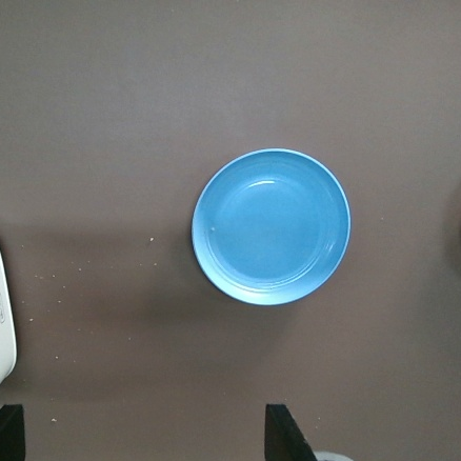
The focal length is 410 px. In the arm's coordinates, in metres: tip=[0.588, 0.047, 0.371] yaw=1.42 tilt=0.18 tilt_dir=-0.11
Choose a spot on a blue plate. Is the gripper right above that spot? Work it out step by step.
Blue plate: pixel (272, 216)
Going straight down, the gripper lands at: (161, 229)
Offset right in the image ≈ 0.141 m
Offset up in the image ≈ 0.015 m
Image right, in the arm's axes = (cos(yaw), sin(yaw)) = (cos(1.42), sin(1.42)) = (0.150, 0.989)
Image up, in the arm's axes = (-sin(yaw), cos(yaw)) = (-0.989, 0.150)
Move = offset right × image right + offset up × image up = 0.141 × (0.150, 0.989) + 0.015 × (-0.989, 0.150) = (0.006, 0.142) m
Target = tip + move = (0.588, 0.047) + (0.006, 0.142) = (0.594, 0.189) m
Length of the move = √(0.006² + 0.142²) = 0.142 m
Lined up (within 0.02 m)? 0.142 ≥ 0.02, so no
